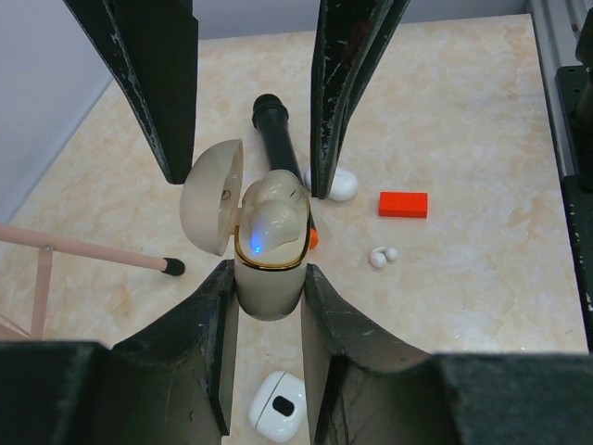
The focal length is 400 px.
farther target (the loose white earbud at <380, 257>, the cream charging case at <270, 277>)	loose white earbud
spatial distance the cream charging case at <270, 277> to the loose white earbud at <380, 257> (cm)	31.3
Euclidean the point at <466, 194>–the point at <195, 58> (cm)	37.8
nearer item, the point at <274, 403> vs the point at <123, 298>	point at <274, 403>
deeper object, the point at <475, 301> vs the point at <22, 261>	point at <22, 261>
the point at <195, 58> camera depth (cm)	14.7
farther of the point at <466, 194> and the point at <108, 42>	point at <466, 194>
